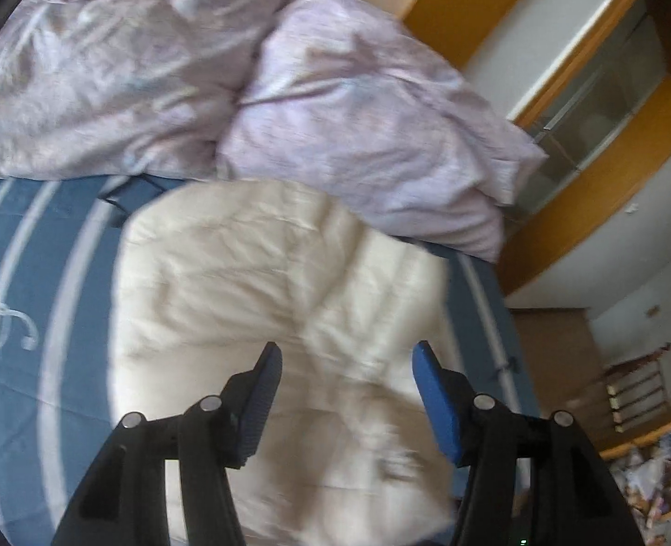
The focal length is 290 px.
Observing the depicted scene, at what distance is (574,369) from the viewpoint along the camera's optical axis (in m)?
2.256

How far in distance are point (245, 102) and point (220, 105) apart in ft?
0.121

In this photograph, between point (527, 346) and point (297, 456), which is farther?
point (527, 346)

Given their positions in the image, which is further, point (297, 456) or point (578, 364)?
point (578, 364)

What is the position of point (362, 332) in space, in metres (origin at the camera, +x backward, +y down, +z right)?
(-0.186, 0.039, 0.017)

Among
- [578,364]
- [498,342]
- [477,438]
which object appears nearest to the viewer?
[477,438]

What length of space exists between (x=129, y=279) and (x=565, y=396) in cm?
328.4

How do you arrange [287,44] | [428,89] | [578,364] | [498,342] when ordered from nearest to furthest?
[287,44] < [428,89] < [498,342] < [578,364]

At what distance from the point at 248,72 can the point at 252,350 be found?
14.87 inches

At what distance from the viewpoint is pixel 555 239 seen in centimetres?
118.9

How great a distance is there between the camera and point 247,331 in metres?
0.168

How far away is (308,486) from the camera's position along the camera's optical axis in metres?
0.127

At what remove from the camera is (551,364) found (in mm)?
2110

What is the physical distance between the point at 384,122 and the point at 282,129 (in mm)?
139

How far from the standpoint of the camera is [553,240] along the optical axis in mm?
1201

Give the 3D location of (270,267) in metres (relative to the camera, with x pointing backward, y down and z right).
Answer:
(-0.192, -0.004, -0.044)

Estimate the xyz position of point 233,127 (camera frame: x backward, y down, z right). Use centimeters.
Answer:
(-36.0, -21.1, -15.0)

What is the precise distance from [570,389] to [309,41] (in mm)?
3423

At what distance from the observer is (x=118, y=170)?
12.41 inches

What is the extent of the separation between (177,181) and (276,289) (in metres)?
0.304

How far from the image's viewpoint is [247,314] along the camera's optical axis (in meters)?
0.172

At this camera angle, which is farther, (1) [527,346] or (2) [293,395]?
(1) [527,346]

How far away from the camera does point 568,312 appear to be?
9.032 ft
